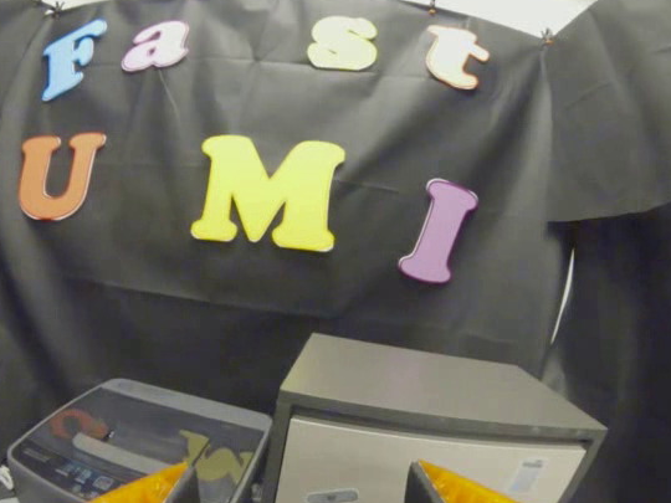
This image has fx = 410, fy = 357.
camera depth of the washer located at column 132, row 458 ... 519 mm
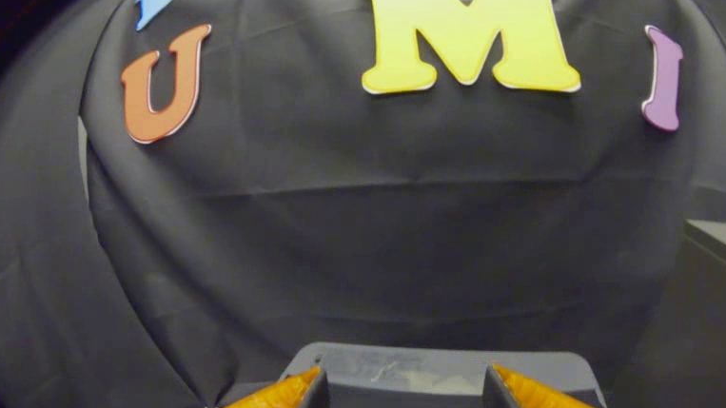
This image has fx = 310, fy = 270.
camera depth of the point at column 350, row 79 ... 490 mm
